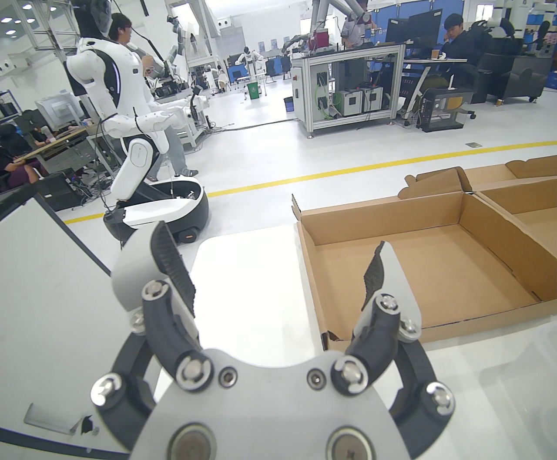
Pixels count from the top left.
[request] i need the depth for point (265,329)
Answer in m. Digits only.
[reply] 0.317
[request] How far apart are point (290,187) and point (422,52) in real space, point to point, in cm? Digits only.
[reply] 233.2
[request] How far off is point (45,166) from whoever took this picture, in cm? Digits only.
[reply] 245.6
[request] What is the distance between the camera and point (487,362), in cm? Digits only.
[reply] 21.9
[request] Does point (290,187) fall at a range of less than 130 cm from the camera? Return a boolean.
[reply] false
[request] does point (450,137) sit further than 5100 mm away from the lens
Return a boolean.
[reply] false
